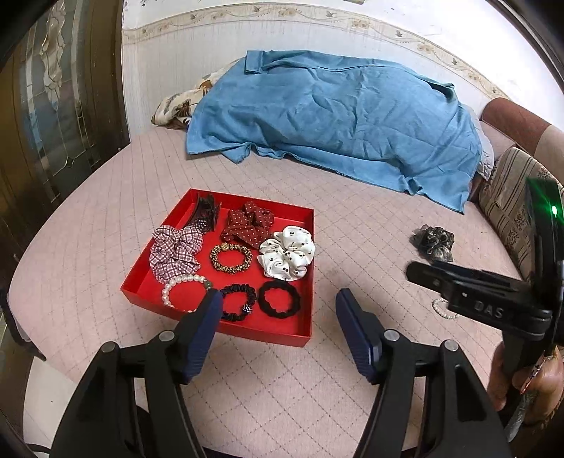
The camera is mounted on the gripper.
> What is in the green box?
The box is red; it holds scrunchies and bracelets.
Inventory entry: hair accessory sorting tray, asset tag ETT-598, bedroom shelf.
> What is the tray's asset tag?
The tray's asset tag is ETT-598.
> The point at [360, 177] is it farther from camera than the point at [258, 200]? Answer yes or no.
Yes.
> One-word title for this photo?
Accessories
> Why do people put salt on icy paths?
Salt lowers the freezing point of water, which helps the ice melt.
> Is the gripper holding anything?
No, the gripper's jaws are open and empty.
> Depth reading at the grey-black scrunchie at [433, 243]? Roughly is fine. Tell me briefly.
About 36 cm.
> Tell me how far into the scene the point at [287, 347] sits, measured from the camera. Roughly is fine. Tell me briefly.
23 cm.
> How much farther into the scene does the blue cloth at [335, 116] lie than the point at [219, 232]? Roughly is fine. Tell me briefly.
My estimate is 17 cm.
